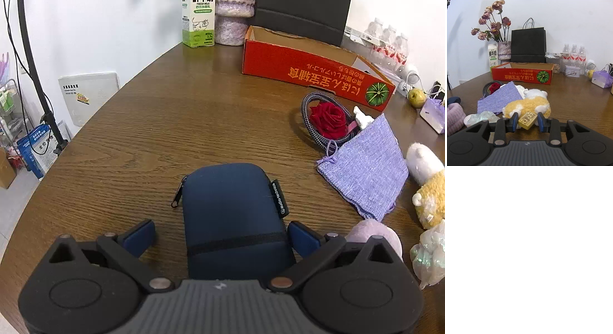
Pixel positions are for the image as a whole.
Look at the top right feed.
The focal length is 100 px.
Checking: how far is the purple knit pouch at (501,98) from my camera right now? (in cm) Close to 28.9 centimeters.
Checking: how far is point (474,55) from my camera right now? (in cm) Close to 92.3 centimeters.
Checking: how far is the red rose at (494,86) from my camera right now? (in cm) Close to 33.1 centimeters.
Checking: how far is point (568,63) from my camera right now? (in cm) Close to 65.1 centimeters.
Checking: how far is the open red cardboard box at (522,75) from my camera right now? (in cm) Close to 46.0 centimeters.
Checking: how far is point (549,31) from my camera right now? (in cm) Close to 65.9 centimeters.
